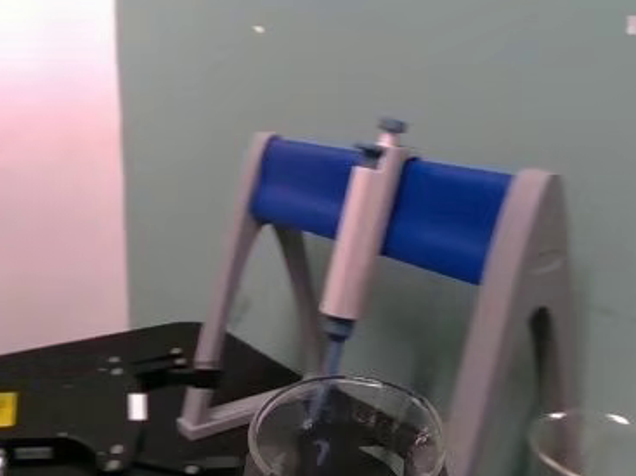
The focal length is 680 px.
Prompt: Can you measure point <404, 38> to the flask at <347, 449> (centimeters)? Digits only.
Response: 46.4

Prompt: Which would the camera see as farther away: point <364, 153> or the flask at <347, 449>?
Response: point <364, 153>

Prompt: distance camera point <616, 196>
Answer in centimeters. Digits only.
Response: 44.3

Prompt: need distance point <364, 153> to point <470, 109>
Answer in centimeters. Digits only.
Response: 12.5

